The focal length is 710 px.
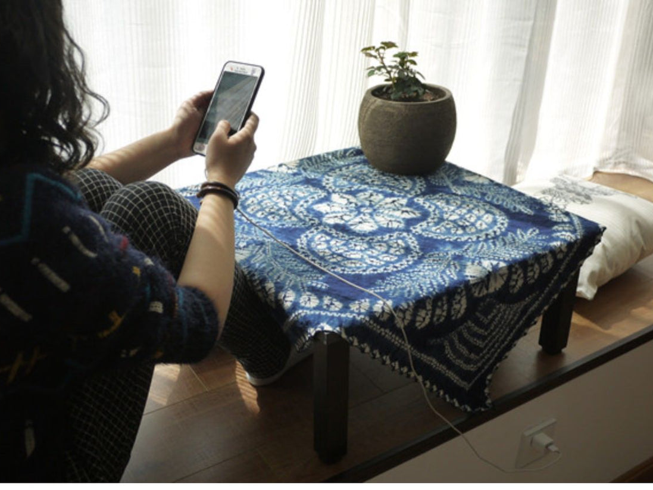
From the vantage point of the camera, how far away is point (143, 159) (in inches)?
40.2

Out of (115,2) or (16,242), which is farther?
(115,2)

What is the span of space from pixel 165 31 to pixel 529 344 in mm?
840

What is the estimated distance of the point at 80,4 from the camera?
3.74 ft

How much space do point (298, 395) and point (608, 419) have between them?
2.04ft

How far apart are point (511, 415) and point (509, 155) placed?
836 mm

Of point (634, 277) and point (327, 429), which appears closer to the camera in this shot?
point (327, 429)

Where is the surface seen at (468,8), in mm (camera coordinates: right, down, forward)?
(314, -524, 1591)

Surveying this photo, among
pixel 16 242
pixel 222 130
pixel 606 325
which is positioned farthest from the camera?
pixel 606 325

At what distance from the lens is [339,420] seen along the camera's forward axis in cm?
94

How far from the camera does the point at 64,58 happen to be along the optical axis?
61 cm

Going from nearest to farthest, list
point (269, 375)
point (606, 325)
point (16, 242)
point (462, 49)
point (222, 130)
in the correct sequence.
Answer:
point (16, 242)
point (222, 130)
point (269, 375)
point (606, 325)
point (462, 49)

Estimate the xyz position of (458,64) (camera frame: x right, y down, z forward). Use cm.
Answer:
(30, -41, 164)

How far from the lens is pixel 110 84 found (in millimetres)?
1227

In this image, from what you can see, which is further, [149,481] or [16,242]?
[149,481]

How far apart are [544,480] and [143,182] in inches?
35.2

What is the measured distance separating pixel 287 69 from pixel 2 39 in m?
0.87

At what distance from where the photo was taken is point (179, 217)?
0.85 metres

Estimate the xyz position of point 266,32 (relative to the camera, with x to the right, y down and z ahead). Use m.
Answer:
(-0.11, -0.40, 1.36)

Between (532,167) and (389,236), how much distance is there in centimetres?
100

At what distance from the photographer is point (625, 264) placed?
148cm

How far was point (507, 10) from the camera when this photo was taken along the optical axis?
162cm

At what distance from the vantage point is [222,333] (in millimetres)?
987
